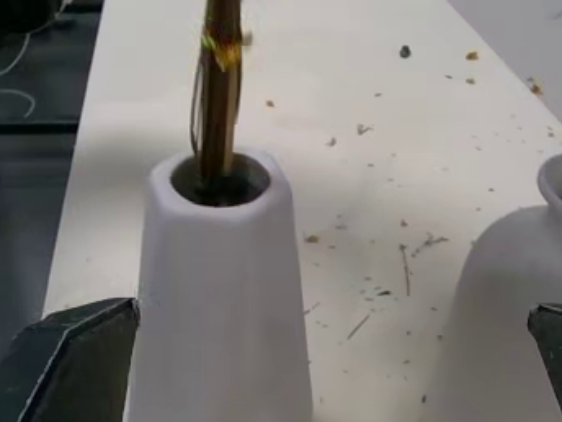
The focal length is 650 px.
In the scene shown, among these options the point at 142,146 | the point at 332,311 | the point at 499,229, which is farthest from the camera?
the point at 142,146

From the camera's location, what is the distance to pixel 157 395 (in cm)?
21.6

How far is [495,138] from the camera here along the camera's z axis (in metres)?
0.514

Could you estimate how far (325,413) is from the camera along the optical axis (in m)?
0.292

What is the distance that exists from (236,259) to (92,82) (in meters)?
0.414

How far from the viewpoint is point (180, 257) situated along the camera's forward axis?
184 millimetres

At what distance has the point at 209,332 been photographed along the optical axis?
0.195m

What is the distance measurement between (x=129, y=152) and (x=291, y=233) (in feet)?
0.962

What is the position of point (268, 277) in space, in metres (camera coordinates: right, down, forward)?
(-0.004, 0.020, 0.193)

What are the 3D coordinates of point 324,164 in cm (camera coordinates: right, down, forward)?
(3.1, -3.3, 46.5)

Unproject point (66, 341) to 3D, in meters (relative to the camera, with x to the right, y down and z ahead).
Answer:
(-0.025, 0.015, 0.075)

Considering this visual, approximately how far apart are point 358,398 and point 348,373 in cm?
1.4

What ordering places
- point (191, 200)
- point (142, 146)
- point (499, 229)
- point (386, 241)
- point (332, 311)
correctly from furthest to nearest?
point (142, 146) → point (386, 241) → point (332, 311) → point (499, 229) → point (191, 200)

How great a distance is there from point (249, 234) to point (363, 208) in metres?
0.249

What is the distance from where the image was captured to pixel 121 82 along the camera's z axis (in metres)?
0.555

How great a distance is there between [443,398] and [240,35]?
17.0cm

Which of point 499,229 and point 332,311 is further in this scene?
point 332,311

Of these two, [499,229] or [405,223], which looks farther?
[405,223]

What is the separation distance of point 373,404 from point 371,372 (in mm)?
19

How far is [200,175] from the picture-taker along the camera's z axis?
0.656 ft

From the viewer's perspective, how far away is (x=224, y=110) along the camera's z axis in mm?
179

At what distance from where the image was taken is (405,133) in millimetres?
510
